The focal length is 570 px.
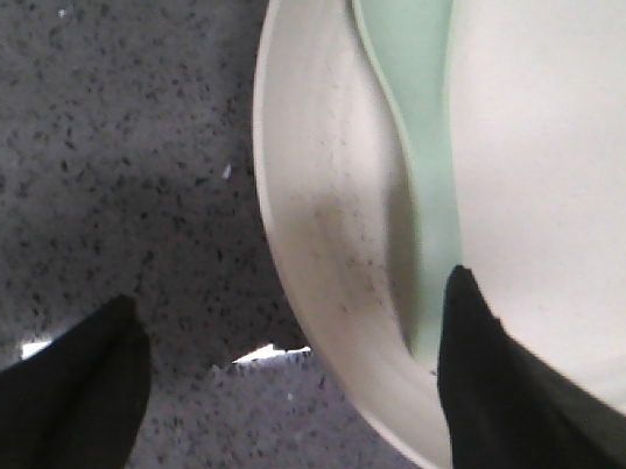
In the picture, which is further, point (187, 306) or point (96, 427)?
point (187, 306)

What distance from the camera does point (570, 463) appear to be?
0.236 feet

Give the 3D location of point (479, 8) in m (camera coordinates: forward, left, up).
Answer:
(0.197, -0.058, 0.078)

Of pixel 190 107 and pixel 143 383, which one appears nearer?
pixel 143 383

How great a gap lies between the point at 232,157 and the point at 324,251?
4.2 cm

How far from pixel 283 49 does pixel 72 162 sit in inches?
2.84

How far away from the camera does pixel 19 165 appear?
0.553ft

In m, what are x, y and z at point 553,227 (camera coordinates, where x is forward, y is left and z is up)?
(0.205, -0.085, 0.003)

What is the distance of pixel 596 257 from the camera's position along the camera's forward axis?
0.684 feet

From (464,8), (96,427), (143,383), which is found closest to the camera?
(96,427)

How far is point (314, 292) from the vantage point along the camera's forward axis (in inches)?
6.54

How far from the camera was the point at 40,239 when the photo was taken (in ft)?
0.559

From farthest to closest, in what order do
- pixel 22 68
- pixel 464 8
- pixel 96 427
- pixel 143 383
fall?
pixel 464 8, pixel 22 68, pixel 143 383, pixel 96 427

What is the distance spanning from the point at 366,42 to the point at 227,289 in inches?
3.46

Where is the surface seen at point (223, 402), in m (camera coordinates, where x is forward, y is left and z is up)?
(0.184, 0.028, -0.053)

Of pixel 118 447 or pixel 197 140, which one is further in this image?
pixel 197 140

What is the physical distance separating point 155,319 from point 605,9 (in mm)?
189

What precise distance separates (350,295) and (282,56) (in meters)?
0.075

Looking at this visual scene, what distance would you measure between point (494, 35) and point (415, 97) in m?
0.046

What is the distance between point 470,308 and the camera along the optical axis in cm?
10.8

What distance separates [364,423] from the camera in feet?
0.637

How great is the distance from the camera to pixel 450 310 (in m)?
0.113

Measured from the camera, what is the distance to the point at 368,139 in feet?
0.607
